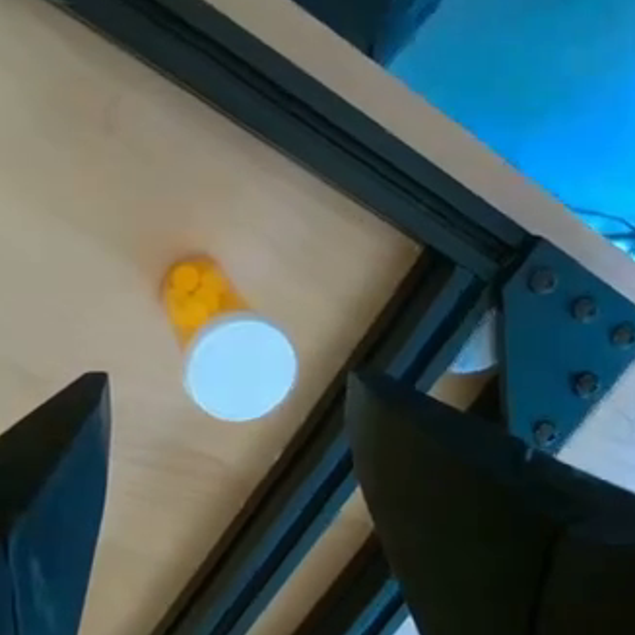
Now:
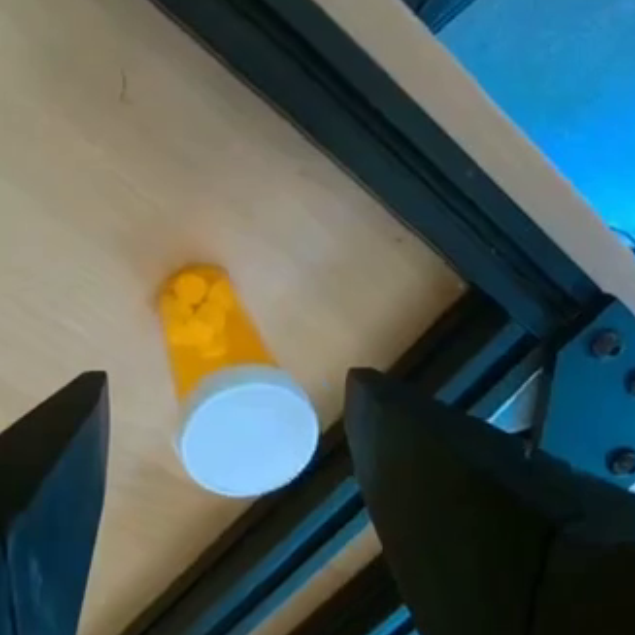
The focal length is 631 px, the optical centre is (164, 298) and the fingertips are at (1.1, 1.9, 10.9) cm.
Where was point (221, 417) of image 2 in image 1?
[216, 351]
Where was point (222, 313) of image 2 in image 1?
[215, 294]
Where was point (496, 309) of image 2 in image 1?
[445, 261]
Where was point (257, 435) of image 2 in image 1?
[247, 364]
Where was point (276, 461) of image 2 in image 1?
[265, 385]
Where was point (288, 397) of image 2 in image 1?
[267, 330]
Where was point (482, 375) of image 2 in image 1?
[444, 320]
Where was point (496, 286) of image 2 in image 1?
[443, 242]
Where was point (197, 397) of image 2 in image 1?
[195, 340]
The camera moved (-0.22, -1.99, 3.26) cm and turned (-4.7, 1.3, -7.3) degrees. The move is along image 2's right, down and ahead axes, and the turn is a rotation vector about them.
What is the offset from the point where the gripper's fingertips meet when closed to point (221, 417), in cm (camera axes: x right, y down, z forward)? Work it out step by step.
Match in image 1: (216, 351)
Lens distortion: small
Without the rotation = (216, 351) rotated by (4.7, -1.3, 7.3) degrees = (198, 304)
Disparity in y = 304 − 417 = -113 px
Pixels from centre = 304 − 298 = 6 px
Depth = (focal length × move down − pixels from centre × move ahead) ÷ disparity = (631 × (-1.99) − 6 × 3.26) ÷ (-113) = (-1255.69 − 19.56) ÷ (-113) = -1275.25 ÷ (-113) = 11.3 cm
Right of the camera = (x − centre x) × depth ÷ focal length = (221 − 164) × 11.3 ÷ 631 = 1.0 cm
Down from the camera = (y − centre y) × depth ÷ focal length = (417 − 298) × 11.3 ÷ 631 = 2.1 cm
From the fingertips = (right, down, depth) − fingertips = (1.0, 2.1, 11.3) − (1.1, 1.9, 10.9) = (-0.1, 0.2, 0.4) cm
Would the fingertips close on that exact spot? yes
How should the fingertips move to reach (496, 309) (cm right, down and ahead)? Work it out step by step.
Match in image 1: (445, 261)
Lens distortion: small
Without the rotation = (445, 261) rotated by (4.7, -1.3, 7.3) degrees = (435, 245)
Disparity in y = 245 − 309 = -64 px
Pixels from centre = 245 − 298 = -53 px
Depth = (focal length × move down − pixels from centre × move ahead) ÷ disparity = (631 × (-1.99) − (-53) × 3.26) ÷ (-64) = (-1255.69 − (-172.78)) ÷ (-64) = -1082.91 ÷ (-64) = 16.9 cm
Right of the camera = (x − centre x) × depth ÷ focal length = (496 − 164) × 16.9 ÷ 631 = 8.9 cm
Down from the camera = (y − centre y) × depth ÷ focal length = (309 − 298) × 16.9 ÷ 631 = 0.3 cm
From the fingertips = (right, down, depth) − fingertips = (8.9, 0.3, 16.9) − (1.1, 1.9, 10.9) = (7.8, -1.6, 6.0) cm
Would the fingertips close on that exact spot? no
